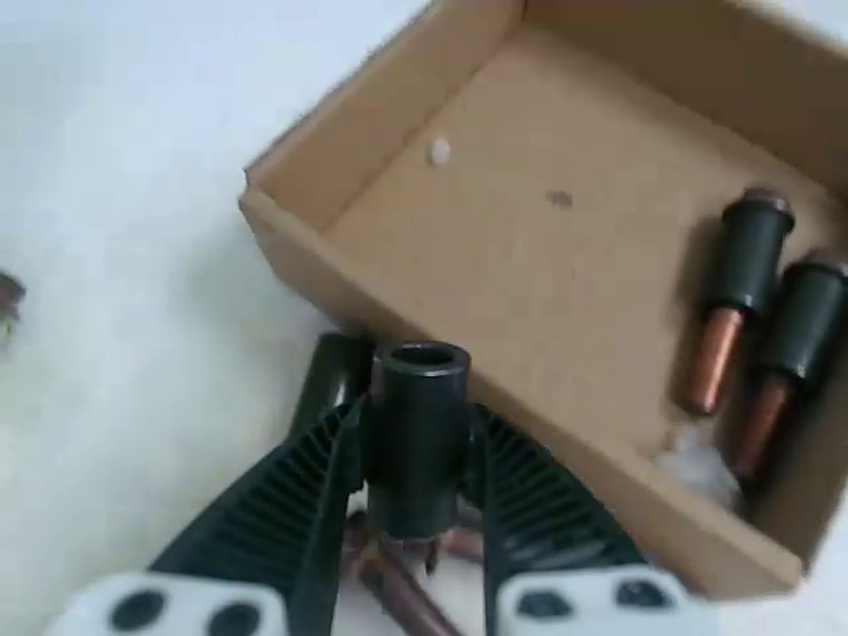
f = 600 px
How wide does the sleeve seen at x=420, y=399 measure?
Around 2.1 cm.
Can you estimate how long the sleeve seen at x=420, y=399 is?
Around 4.0 cm.
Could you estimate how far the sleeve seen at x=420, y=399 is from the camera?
Around 11.2 cm.
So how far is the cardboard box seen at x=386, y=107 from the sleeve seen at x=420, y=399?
Around 12.0 cm.
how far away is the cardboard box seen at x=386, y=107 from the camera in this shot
Around 19.6 cm.
